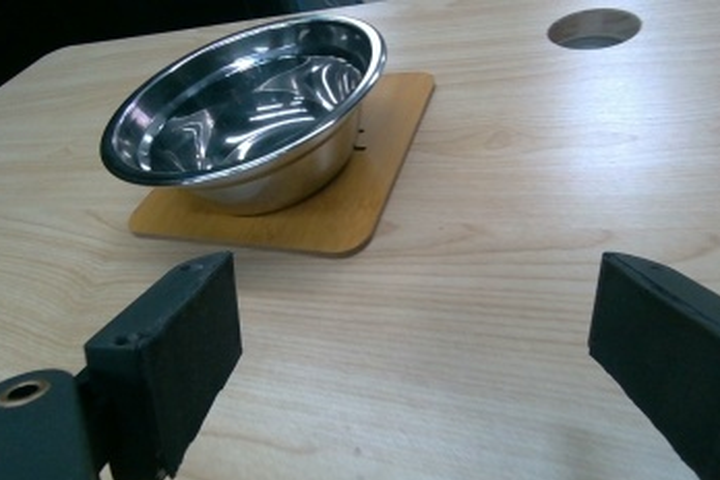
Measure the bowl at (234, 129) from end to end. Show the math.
Physical span ≈ 11.4 cm
Edges: (108, 171), (375, 82)
Apparent span = √((375 - 108)² + (171 - 82)²) = 281 px
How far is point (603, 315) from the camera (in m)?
0.09
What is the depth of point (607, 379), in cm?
13.2
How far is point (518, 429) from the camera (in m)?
0.13
